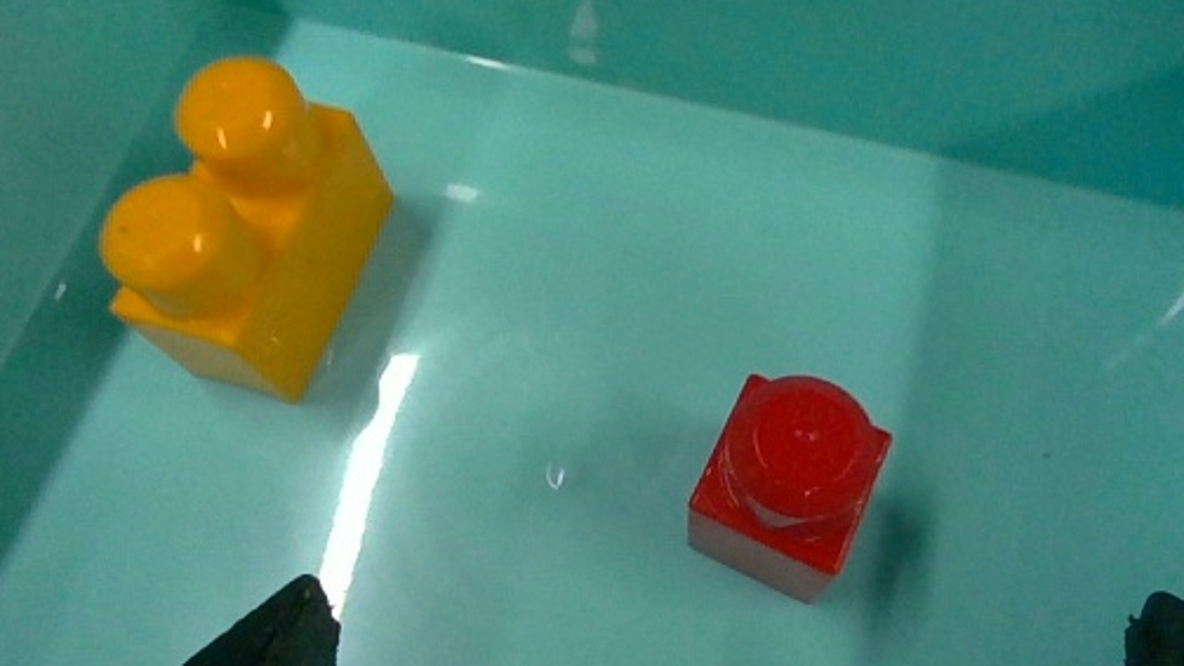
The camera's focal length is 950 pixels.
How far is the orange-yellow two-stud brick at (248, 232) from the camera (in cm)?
21.4
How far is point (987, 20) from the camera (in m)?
0.211
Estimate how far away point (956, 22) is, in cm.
21.4
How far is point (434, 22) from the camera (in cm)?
25.9
